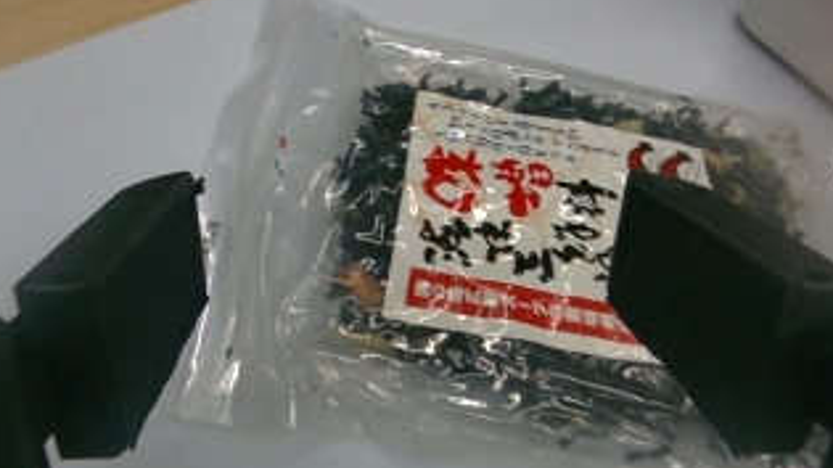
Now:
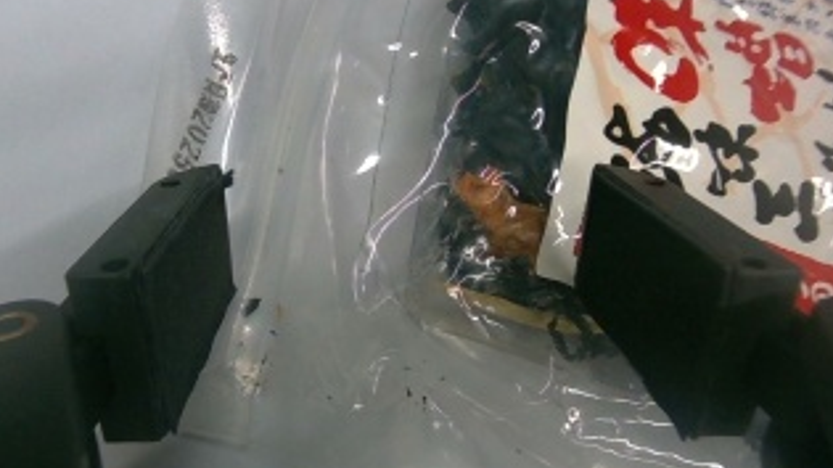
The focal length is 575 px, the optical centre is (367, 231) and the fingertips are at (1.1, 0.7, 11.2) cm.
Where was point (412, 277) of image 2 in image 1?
[310, 326]
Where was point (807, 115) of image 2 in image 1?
[548, 209]
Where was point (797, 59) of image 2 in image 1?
[542, 177]
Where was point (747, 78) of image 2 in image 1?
[508, 193]
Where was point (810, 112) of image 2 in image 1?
[550, 207]
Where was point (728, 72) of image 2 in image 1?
[496, 191]
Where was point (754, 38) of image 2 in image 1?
[515, 168]
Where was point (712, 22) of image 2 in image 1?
[487, 163]
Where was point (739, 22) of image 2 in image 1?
[506, 160]
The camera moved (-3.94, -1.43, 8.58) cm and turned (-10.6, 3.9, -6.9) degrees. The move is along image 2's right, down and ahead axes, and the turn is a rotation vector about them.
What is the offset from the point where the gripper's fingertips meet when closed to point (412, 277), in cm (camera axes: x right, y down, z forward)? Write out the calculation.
Same point in image 1: (310, 326)
Lens distortion: small
Corrected for the turn = (310, 326) rotated by (10.6, -3.9, 6.9) degrees = (266, 210)
Shift in x = 266 - 412 = -146 px
Pixels from centre = 266 - 367 = -101 px
Depth = (focal length * move right - pixels from centre * move ahead) / shift = (575 * (-3.94) - (-101) * 8.58) / (-146) = (-2265.5 - (-866.58)) / (-146) = -1398.92 / (-146) = 9.6 cm
Right of the camera = (x - centre x) * depth / focal length = (412 - 367) * 9.6 / 575 = 0.8 cm
Down from the camera = (y - centre y) * depth / focal length = (277 - 231) * 9.6 / 575 = 0.8 cm
Offset = (right, down, depth) - fingertips = (0.8, 0.8, 9.6) - (1.1, 0.7, 11.2) = (-0.3, 0.1, -1.6) cm
Between the fingers? yes
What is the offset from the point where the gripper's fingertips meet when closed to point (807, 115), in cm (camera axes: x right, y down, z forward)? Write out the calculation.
Same point in image 1: (548, 209)
Lens distortion: small
Corrected for the turn = (548, 209) rotated by (10.6, -3.9, 6.9) degrees = (517, 122)
Shift in x = 517 - 807 = -290 px
Pixels from centre = 517 - 367 = 150 px
Depth = (focal length * move right - pixels from centre * move ahead) / shift = (575 * (-3.94) - 150 * 8.58) / (-290) = (-2265.5 - 1287) / (-290) = -3552.5 / (-290) = 12.2 cm
Right of the camera: about 9.5 cm
Down from the camera: about -2.5 cm
Offset = (right, down, depth) - fingertips = (9.5, -2.5, 12.2) - (1.1, 0.7, 11.2) = (8.4, -3.2, 1.0) cm
Between the fingers? no
